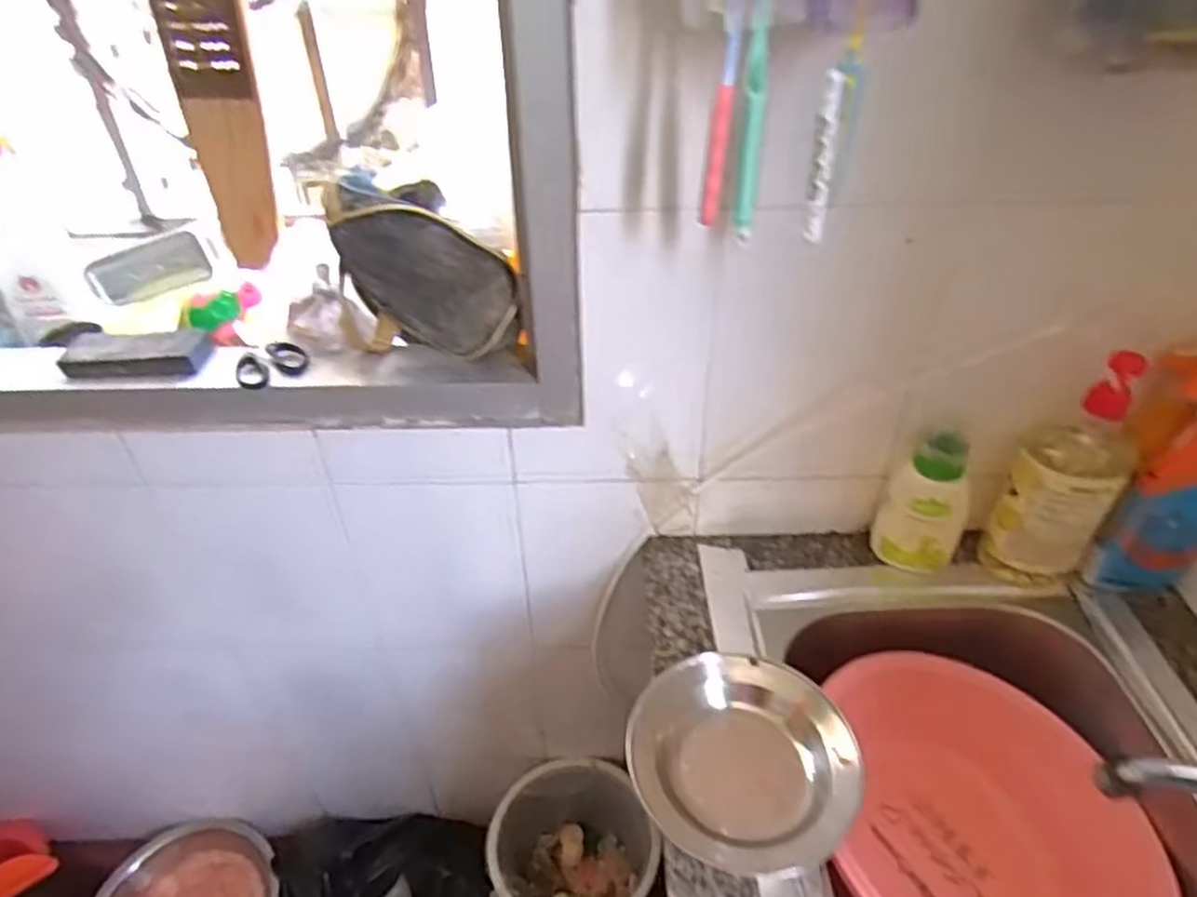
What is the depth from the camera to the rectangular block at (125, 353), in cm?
73.4
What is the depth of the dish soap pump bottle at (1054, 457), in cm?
70.2
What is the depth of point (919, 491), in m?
0.73
